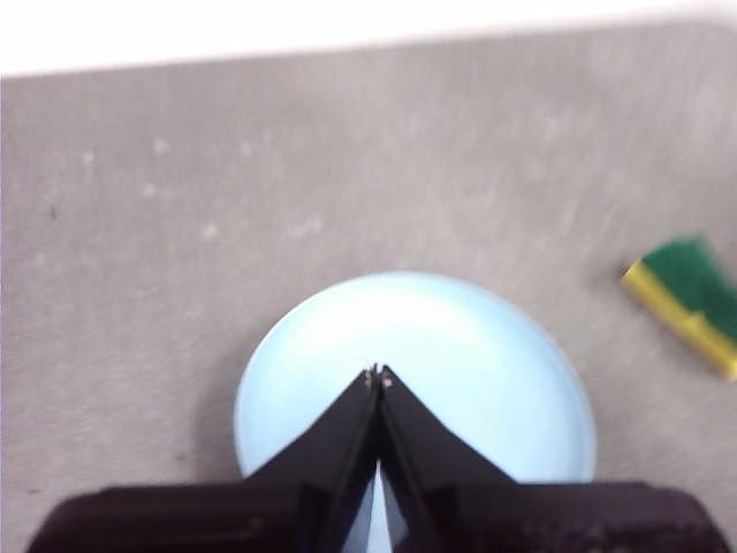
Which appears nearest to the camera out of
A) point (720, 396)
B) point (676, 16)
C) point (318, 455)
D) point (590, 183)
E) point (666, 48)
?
point (318, 455)

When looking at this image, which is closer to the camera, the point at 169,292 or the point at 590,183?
the point at 169,292

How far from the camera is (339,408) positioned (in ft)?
0.344

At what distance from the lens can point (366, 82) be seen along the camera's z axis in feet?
2.128

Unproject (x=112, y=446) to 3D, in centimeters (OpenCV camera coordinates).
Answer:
(-14.9, 9.5, 29.6)

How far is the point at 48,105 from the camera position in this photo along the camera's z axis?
0.558 metres

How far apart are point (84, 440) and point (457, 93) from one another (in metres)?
0.539

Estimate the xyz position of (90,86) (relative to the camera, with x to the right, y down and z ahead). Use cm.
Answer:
(-32.3, -21.5, 59.1)

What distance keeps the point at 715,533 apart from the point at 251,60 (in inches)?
27.98

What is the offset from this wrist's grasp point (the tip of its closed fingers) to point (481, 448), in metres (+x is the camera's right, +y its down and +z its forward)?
(0.062, 0.074, 0.177)

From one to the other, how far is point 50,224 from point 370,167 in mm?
282

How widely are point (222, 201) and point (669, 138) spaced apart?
0.498 metres

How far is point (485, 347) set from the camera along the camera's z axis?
1.180 feet

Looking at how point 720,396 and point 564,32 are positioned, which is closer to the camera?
point 720,396

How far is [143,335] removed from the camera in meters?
0.353

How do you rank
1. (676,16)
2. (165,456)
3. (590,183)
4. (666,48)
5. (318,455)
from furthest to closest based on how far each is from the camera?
(676,16) > (666,48) > (590,183) > (165,456) > (318,455)

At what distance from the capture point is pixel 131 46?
613mm

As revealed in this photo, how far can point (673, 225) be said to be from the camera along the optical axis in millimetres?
485

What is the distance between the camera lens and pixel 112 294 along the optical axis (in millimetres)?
377

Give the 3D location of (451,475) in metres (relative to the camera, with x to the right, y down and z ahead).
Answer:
(0.011, 0.030, 0.080)

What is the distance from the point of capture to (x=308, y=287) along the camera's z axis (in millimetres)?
397

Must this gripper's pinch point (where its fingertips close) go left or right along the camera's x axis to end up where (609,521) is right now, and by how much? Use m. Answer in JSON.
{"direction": "right", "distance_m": 0.023}

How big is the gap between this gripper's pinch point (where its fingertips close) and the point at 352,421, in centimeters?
3.4

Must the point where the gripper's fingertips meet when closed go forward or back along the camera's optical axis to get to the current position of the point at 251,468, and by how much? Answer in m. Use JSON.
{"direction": "forward", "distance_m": 0.144}

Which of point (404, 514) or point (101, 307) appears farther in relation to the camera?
point (101, 307)

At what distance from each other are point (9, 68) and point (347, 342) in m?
0.527

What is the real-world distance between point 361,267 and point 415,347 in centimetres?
9.0
